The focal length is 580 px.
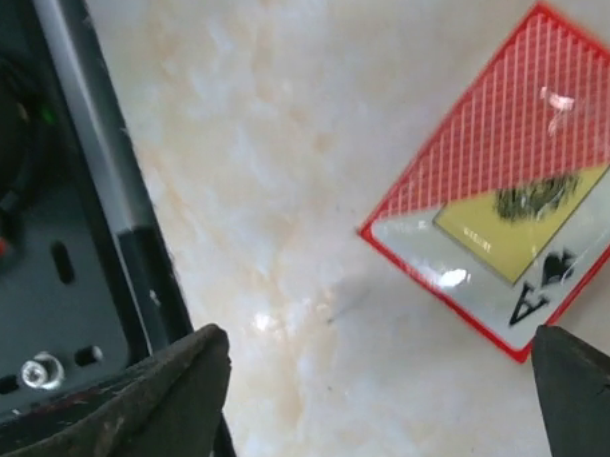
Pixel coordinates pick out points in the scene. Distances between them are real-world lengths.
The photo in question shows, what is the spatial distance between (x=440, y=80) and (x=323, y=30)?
46 mm

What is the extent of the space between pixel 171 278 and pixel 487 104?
0.132 metres

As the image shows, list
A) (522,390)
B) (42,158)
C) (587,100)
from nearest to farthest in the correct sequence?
(587,100), (522,390), (42,158)

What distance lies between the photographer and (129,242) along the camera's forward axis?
0.228 metres

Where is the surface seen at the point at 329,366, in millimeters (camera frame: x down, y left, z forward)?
(49, -9, 205)

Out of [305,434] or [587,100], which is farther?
[305,434]

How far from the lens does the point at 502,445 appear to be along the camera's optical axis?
0.185 metres

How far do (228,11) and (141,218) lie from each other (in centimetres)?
8.3

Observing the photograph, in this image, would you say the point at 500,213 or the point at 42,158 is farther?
the point at 42,158

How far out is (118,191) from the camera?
23.1 cm

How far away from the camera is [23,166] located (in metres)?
0.223

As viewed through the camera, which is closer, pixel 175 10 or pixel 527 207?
pixel 527 207

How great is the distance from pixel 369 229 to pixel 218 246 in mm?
65

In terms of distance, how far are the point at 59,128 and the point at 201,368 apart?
13.7 cm

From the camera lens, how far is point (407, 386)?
196mm

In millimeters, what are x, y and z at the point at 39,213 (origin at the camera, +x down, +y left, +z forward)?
(-5, 96, 229)

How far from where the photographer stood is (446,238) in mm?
172

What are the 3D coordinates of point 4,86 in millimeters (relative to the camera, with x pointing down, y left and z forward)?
(-49, 103, 223)

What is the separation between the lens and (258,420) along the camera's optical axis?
0.213 meters

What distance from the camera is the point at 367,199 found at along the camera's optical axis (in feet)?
0.662

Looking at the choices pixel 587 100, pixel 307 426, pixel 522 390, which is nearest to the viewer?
pixel 587 100

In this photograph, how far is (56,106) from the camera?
233 mm

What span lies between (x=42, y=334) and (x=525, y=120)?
0.187 m
